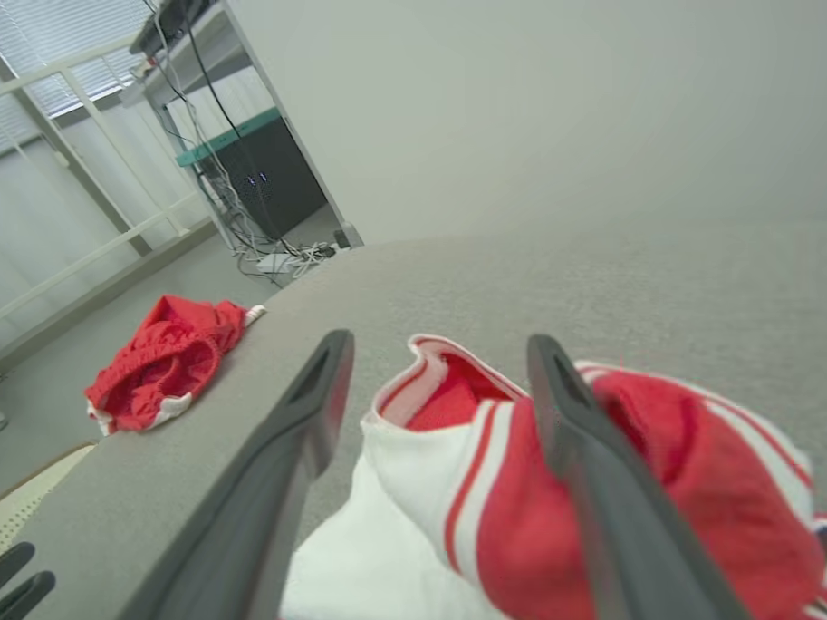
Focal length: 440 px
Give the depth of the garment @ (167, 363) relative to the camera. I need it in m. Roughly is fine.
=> approx. 0.41 meters
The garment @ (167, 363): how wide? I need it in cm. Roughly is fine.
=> approx. 8 centimeters
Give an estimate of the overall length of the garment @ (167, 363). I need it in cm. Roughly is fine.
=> approx. 15 centimeters
